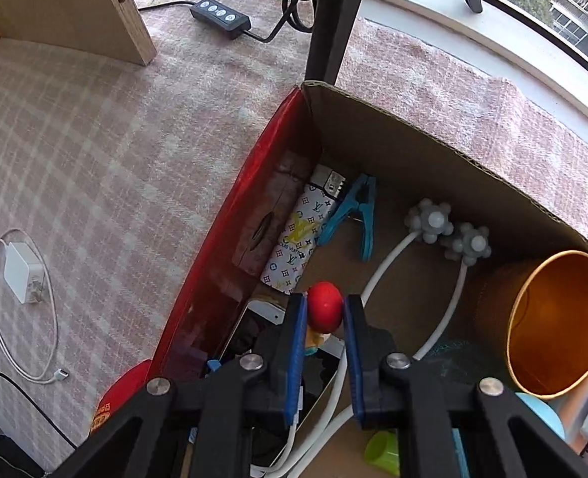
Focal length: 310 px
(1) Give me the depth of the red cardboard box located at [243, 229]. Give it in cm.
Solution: 12.5 cm
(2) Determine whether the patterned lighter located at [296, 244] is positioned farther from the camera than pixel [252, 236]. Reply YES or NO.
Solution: YES
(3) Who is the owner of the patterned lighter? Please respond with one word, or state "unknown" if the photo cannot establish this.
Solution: Unknown
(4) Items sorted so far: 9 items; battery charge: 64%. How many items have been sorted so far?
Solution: 9 items
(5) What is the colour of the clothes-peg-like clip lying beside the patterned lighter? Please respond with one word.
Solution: Blue
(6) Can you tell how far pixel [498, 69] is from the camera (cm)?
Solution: 17.2 cm
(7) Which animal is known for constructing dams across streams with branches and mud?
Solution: The beaver is known for constructing dams across streams.
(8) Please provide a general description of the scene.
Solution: A dark gripper extends over an open cardboard box, with a rounded item visible between its fingers. The box contains assorted objects, including a patterned lighter, a clip, a cup and pale tubing. The box rests on a checked cloth, with cables lying nearby.
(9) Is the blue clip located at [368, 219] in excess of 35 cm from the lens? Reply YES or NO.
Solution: NO
